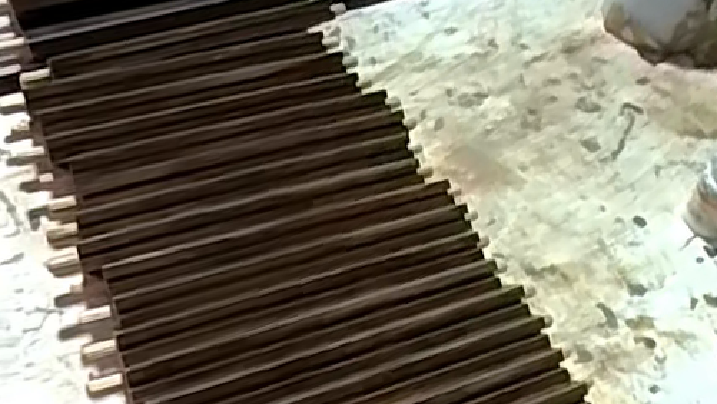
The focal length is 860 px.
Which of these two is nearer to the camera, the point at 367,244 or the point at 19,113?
the point at 367,244

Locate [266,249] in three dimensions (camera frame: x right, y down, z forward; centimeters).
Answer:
(-4.5, 2.3, 41.9)

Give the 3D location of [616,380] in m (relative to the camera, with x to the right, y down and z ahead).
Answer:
(0.136, 0.094, 0.449)

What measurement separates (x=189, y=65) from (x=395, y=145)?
0.445ft

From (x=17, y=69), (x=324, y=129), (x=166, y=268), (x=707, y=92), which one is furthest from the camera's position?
(x=707, y=92)

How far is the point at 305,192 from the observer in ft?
1.466

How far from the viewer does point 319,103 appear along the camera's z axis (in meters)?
0.487

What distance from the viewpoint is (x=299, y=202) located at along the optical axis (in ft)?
1.450

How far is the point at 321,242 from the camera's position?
425 millimetres

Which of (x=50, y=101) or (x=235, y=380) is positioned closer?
(x=235, y=380)

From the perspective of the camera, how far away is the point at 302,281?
408 millimetres

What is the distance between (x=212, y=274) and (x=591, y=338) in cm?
20.9

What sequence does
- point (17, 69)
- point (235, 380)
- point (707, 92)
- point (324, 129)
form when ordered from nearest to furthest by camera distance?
point (235, 380) < point (324, 129) < point (17, 69) < point (707, 92)

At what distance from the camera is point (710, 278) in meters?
0.502

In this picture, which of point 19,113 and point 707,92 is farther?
point 707,92

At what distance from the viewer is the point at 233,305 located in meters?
0.397

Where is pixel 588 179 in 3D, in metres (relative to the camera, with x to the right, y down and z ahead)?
(0.146, -0.014, 0.544)

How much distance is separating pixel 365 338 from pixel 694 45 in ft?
1.291

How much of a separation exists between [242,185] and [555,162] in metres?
0.216

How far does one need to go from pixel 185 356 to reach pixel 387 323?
0.092 metres

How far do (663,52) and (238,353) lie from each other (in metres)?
0.409

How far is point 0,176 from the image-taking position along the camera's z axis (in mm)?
512

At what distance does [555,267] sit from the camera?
0.498 meters
